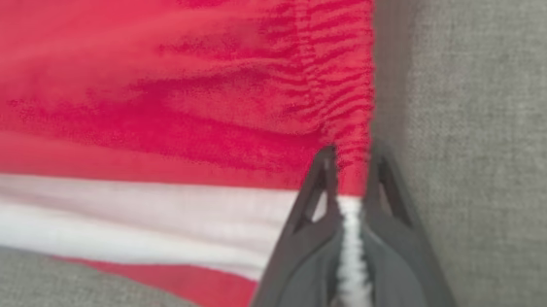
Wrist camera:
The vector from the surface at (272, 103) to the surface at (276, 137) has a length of 0.8 cm.
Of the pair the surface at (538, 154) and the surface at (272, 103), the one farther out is the surface at (272, 103).
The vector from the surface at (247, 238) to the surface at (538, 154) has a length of 6.5 cm.
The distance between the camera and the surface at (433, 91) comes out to 10.7 cm.
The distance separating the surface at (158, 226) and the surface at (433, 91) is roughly 7.4 cm.
